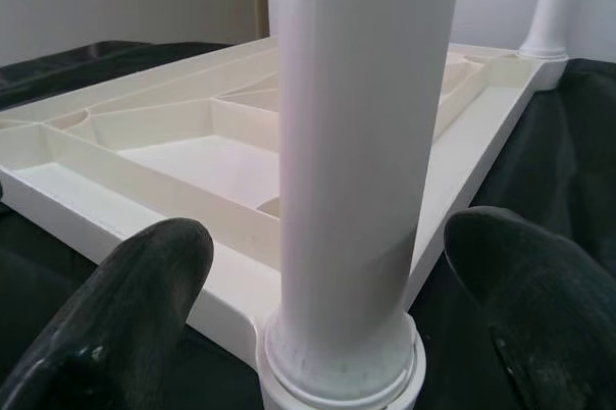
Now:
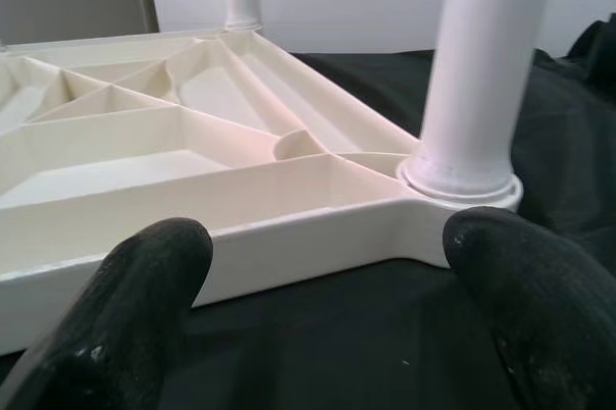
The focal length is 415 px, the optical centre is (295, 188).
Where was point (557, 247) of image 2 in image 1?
on the gripper
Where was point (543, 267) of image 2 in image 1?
on the gripper
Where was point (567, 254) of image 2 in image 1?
on the gripper
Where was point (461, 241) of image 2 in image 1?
on the gripper
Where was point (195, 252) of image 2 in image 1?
on the gripper
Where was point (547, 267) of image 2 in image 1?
on the gripper
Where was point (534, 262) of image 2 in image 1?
on the gripper
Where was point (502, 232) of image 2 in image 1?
on the gripper
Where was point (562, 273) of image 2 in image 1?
on the gripper
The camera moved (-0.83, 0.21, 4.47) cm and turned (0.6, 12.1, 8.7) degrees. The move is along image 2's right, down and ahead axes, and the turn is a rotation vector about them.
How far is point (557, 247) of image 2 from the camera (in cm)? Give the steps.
In image 1: it moves with the camera, so can't triangulate
Estimated depth ≈ 7.2 cm
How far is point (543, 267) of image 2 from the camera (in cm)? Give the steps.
In image 1: it moves with the camera, so can't triangulate
Estimated depth ≈ 6.9 cm
